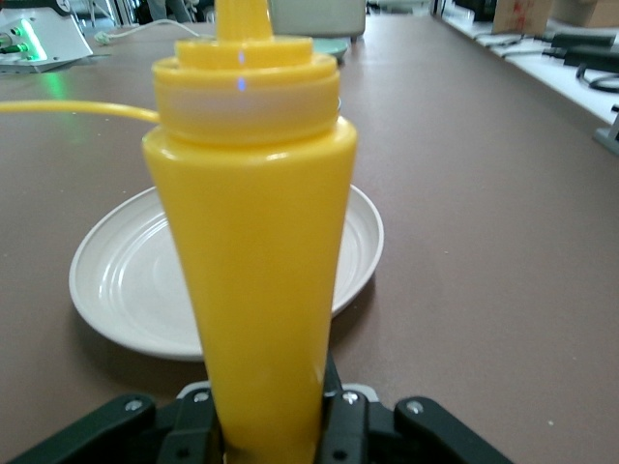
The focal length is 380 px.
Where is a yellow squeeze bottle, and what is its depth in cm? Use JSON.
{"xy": [250, 152], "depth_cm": 7.0}
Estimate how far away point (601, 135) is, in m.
0.405
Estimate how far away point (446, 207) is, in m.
0.312
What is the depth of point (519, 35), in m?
1.009
